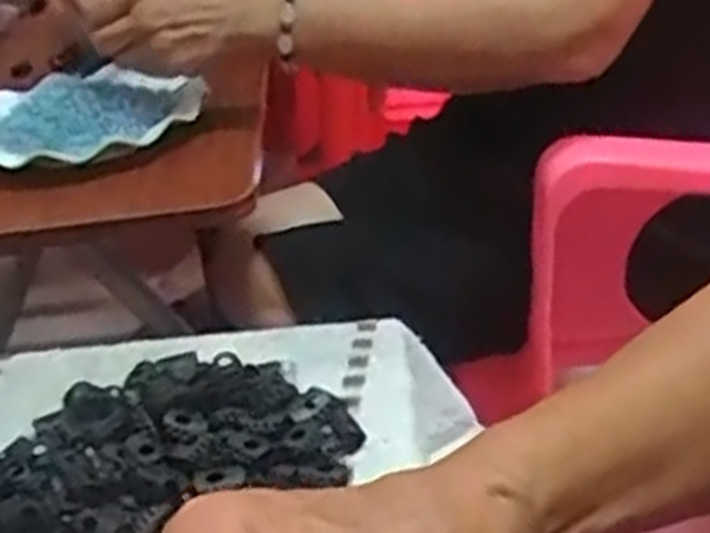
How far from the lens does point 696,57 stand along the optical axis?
2.856ft

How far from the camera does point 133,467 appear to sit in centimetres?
47.0

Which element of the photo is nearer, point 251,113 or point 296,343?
point 296,343

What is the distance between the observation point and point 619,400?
0.352 meters

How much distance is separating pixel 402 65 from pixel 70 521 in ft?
1.379

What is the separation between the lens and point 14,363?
1.946 ft

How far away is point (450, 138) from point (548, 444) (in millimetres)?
637

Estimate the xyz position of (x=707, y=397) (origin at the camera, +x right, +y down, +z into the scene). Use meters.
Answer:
(0.121, 0.045, 0.364)

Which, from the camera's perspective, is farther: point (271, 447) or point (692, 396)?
point (271, 447)

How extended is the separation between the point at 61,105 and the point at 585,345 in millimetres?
448

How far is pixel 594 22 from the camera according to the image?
72.7cm

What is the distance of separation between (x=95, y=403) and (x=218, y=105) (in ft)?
1.167

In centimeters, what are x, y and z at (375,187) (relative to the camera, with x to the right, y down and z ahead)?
(1.7, -6.8, 92.2)

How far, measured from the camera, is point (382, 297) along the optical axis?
2.911 ft

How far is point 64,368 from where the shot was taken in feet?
1.916

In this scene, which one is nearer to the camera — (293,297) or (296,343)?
(296,343)

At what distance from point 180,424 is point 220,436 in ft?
0.081

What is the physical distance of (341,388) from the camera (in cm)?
53.9

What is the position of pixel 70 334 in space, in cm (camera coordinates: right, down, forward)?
(-43.9, 10.5, 165.0)

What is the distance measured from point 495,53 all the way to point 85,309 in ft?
3.472

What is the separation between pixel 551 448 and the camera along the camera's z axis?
12.78 inches

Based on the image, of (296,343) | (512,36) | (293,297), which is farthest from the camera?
(293,297)

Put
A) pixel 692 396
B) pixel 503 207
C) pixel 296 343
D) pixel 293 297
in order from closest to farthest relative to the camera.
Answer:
pixel 692 396 → pixel 296 343 → pixel 293 297 → pixel 503 207
